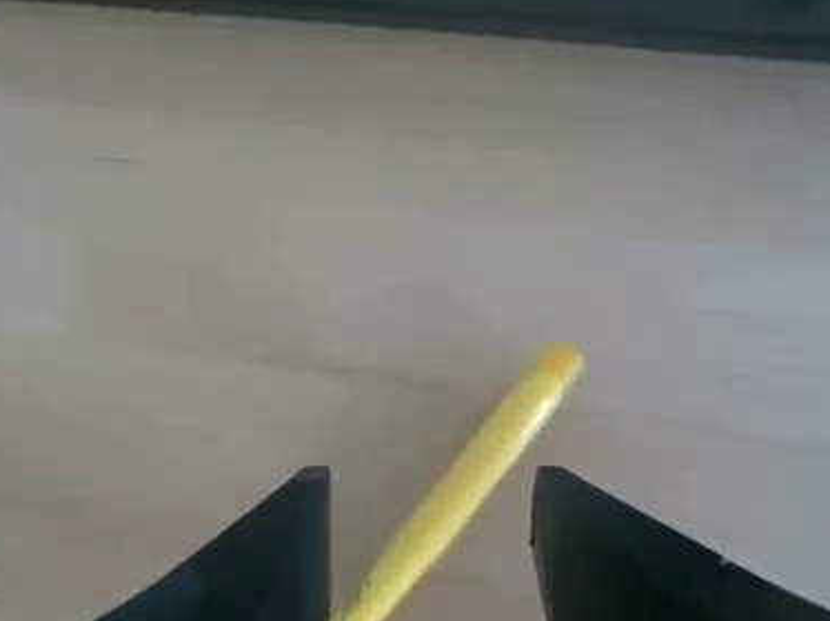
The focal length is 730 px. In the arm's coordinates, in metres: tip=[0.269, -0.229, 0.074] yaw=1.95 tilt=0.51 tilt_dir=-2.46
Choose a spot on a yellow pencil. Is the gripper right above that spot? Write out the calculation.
Yellow pencil: pixel (449, 513)
Spot straight below the gripper: (466, 496)
Gap right in the image ≈ -0.005 m
Gap up in the image ≈ -0.004 m
Image right, in the arm's axes = (cos(yaw), sin(yaw)) = (cos(1.95), sin(1.95)) = (-0.370, 0.929)
Image up, in the arm's axes = (-sin(yaw), cos(yaw)) = (-0.929, -0.370)
Move = gap right × image right + gap up × image up = -0.005 × (-0.370, 0.929) + (-0.004) × (-0.929, -0.370) = (0.006, -0.003) m
Target = tip + move = (0.269, -0.229) + (0.006, -0.003) = (0.275, -0.232) m
Length of the move = √(0.006² + (-0.003)²) = 0.007 m
Lined up (within 0.02 m)? 0.007 < 0.02, so yes
